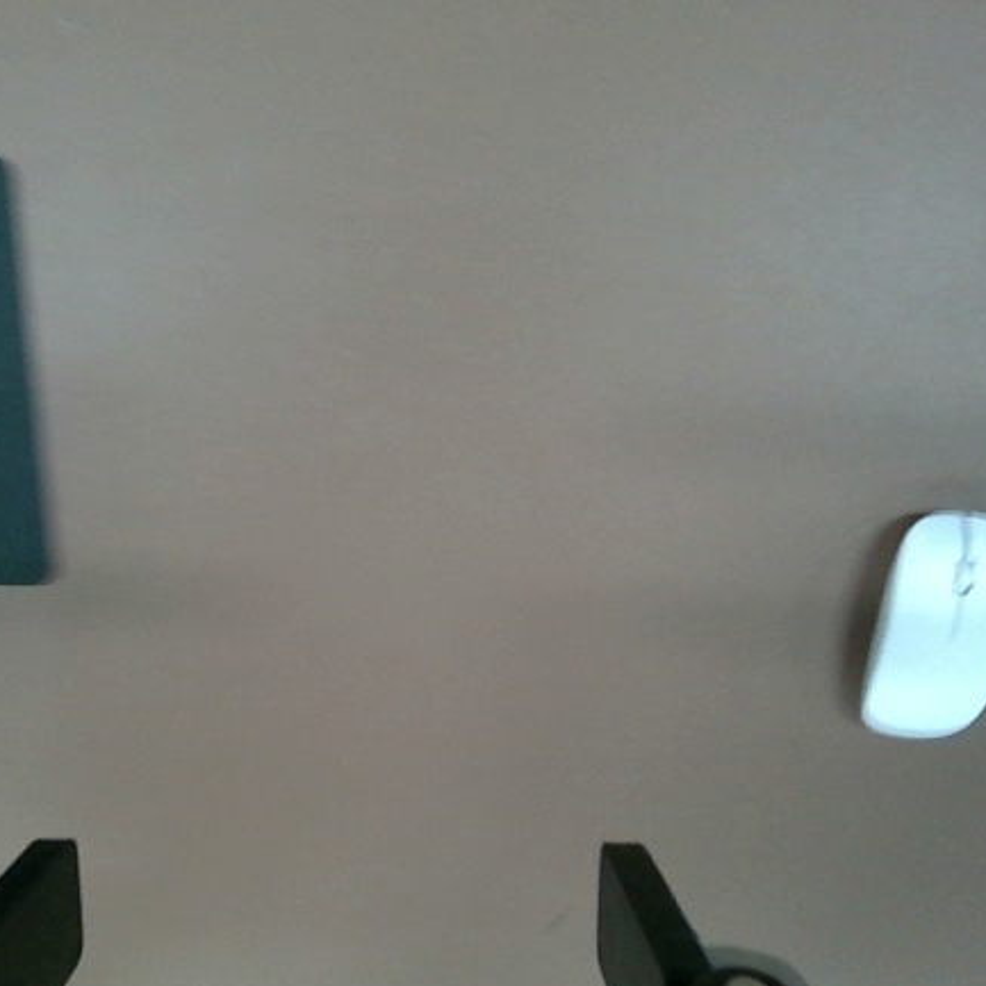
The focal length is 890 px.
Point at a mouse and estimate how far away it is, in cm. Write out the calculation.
Pixel: (943, 622)
Endpoints: (917, 739), (974, 513)
Size in pixels = √((974 - 917)² + (739 - 513)²) = 233 px
Physical size ≈ 11.3 cm
Depth = focal length × physical size / size in pixels = 890 × 11.3 / 233 = 43.2 cm
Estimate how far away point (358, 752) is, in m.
0.470
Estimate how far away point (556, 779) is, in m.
0.466
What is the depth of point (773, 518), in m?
0.424
